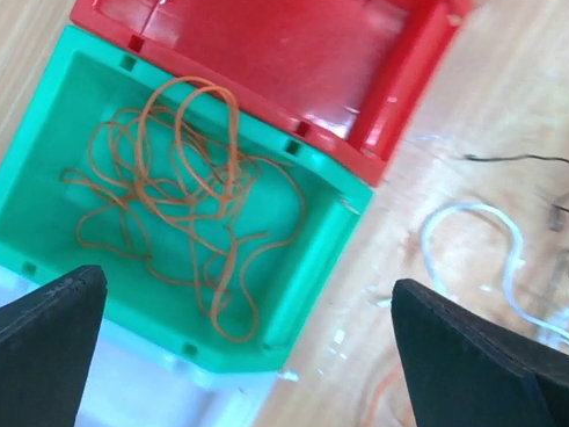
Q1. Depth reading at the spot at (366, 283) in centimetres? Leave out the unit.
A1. 33.0

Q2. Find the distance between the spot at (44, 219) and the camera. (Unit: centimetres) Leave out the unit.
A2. 27.6

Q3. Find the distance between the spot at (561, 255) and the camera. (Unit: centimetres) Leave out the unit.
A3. 33.7

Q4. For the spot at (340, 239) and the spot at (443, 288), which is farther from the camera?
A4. spot at (443, 288)

